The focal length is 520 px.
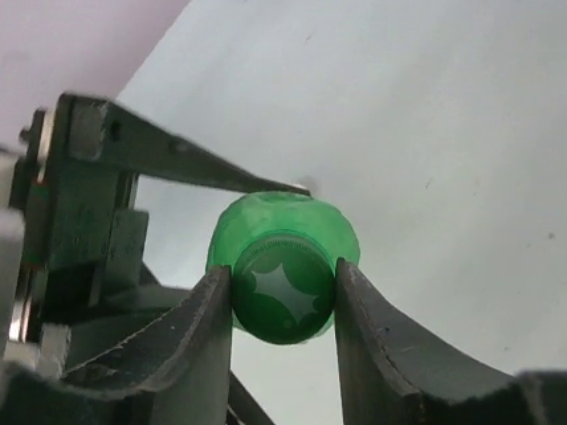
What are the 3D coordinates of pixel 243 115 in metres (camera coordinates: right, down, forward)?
(-0.046, -0.109, 0.586)

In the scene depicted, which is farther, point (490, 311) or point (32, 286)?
point (490, 311)

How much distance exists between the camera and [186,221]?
57.0 cm

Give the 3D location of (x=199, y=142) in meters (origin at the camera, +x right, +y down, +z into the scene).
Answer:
(-0.099, -0.083, 0.611)

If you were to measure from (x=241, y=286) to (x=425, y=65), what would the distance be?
39.8cm

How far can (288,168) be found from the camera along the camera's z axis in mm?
520

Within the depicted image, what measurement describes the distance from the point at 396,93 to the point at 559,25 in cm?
14.4

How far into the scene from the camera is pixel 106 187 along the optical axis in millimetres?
208

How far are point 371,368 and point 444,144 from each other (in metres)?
0.38

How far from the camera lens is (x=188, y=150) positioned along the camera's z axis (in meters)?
0.21

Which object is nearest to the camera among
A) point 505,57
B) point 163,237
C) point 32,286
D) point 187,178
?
point 32,286

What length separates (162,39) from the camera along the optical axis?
0.74 m

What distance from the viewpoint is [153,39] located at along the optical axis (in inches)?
30.99

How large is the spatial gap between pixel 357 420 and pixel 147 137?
0.13m

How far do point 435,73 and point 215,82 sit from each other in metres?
0.28

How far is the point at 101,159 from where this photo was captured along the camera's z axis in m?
0.18

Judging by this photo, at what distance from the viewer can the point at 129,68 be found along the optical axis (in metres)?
0.79

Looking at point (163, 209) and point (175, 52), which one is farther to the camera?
point (175, 52)

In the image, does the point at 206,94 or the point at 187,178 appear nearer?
the point at 187,178

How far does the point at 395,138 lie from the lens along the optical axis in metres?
0.47

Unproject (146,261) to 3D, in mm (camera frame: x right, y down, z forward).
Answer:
(-154, 55, 581)

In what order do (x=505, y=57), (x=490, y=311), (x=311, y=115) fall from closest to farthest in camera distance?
(x=490, y=311) < (x=505, y=57) < (x=311, y=115)

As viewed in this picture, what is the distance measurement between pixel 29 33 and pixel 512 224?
634 mm
